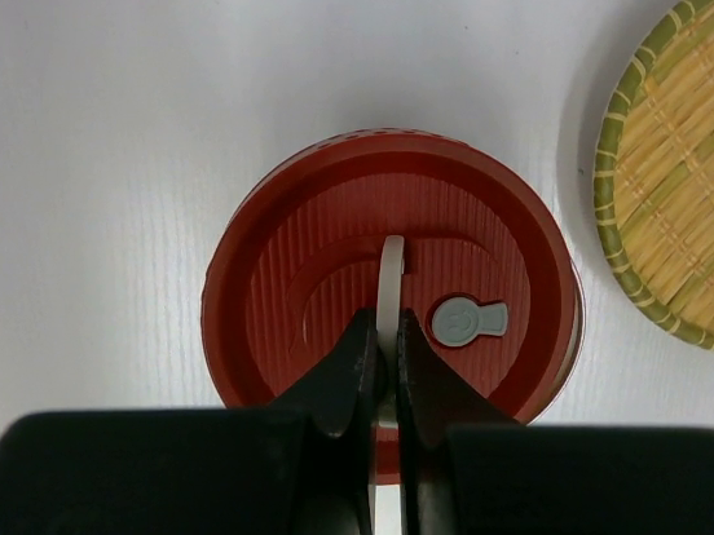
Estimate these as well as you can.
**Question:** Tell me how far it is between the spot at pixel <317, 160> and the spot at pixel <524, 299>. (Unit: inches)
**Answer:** 3.0 in.

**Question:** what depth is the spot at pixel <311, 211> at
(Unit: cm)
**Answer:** 14.8 cm.

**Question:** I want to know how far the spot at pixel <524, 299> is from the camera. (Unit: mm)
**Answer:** 154 mm.

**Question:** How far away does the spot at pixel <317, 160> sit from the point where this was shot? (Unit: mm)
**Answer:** 141 mm.

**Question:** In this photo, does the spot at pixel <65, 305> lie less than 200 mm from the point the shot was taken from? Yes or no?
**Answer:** No.

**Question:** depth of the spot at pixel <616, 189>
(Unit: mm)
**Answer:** 212 mm.

